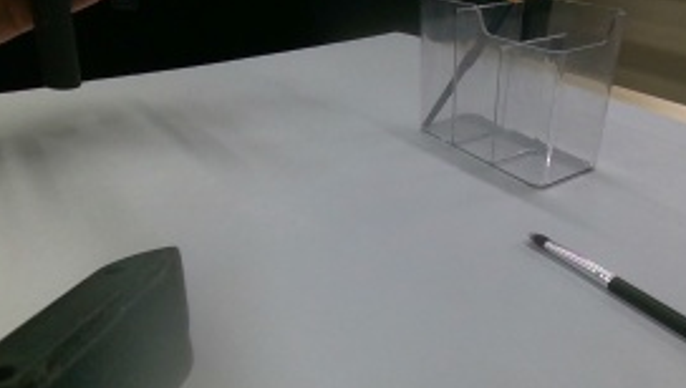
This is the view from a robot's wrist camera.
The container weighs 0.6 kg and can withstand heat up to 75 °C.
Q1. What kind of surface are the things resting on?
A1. They are on a plain, smooth white or light grey tabletop.

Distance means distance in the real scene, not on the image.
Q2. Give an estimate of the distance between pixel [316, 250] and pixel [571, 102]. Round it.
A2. 17 cm

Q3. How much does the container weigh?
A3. The container weighs 0.6 kg.

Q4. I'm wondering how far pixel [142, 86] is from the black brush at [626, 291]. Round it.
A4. 48 cm

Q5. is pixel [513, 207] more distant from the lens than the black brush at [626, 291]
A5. yep

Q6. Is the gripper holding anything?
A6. No, nothing can be seen held in the gripper.

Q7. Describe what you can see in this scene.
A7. A clear plastic holder with dividers stands on a pale table, with a slim stick leaning inside it. A dark-handled brush with a silvery band lies on the right. A dark grey-green shape fills the lower left corner, and a dark cylinder shows at the top left.

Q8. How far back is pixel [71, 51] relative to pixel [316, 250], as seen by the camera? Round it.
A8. 13 cm

